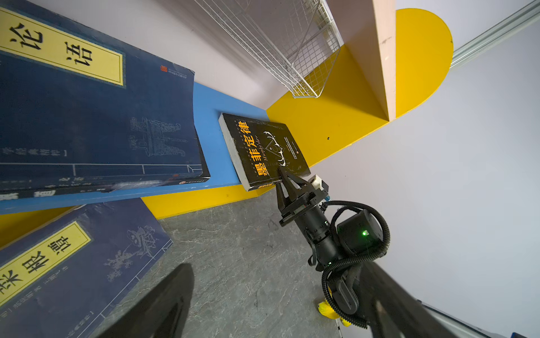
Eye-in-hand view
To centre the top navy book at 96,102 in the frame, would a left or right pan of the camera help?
Left
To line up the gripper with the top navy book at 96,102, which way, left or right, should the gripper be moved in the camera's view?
Left
